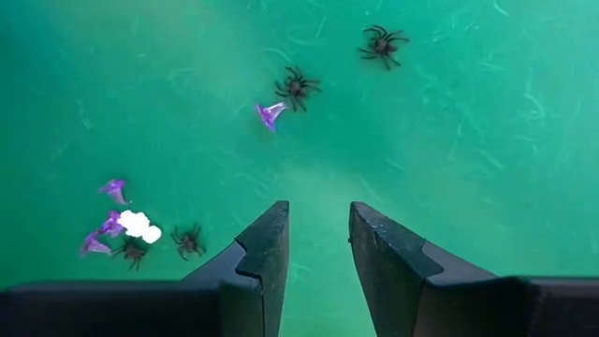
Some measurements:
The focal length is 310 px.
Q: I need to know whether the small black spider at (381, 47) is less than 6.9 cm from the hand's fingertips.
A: No.
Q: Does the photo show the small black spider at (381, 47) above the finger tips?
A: Yes.
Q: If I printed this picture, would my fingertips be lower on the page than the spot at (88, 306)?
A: No.
